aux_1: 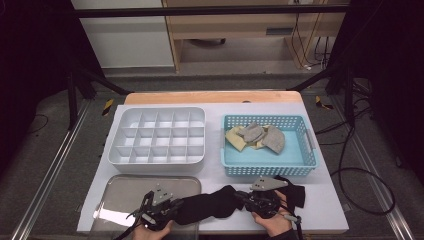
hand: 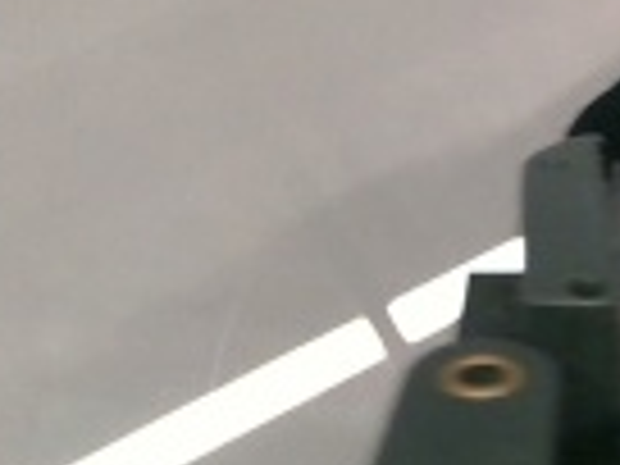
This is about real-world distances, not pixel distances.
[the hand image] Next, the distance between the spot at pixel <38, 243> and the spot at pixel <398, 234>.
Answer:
4.3 cm
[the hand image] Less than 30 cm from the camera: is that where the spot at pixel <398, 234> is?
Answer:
Yes
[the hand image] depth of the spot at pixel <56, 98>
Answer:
13.7 cm
